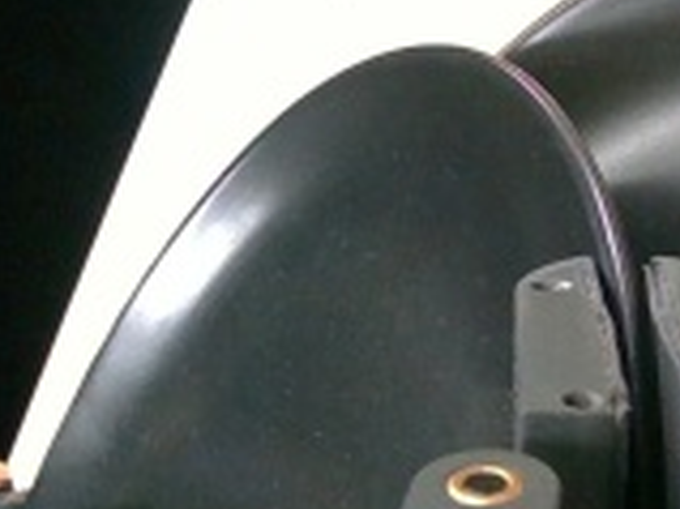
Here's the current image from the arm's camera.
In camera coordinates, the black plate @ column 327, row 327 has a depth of 8 inches.
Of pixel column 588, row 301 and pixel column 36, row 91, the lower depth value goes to pixel column 588, row 301.
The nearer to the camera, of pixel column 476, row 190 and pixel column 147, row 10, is pixel column 476, row 190.
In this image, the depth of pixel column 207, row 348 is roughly 9 inches.
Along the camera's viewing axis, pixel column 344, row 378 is 8 inches out.
